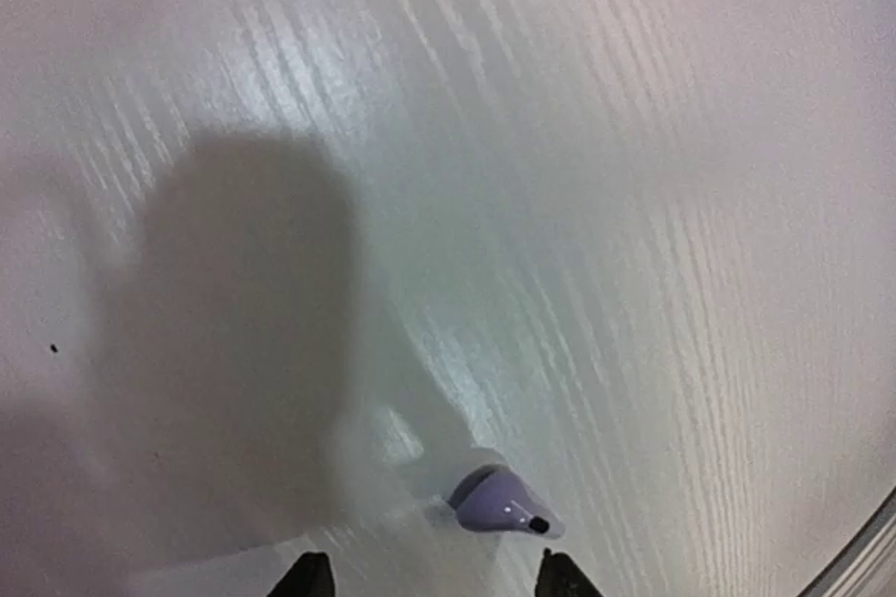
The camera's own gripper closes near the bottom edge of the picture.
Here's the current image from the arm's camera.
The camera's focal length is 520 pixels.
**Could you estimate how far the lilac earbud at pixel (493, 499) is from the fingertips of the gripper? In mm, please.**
Looks like 22 mm.

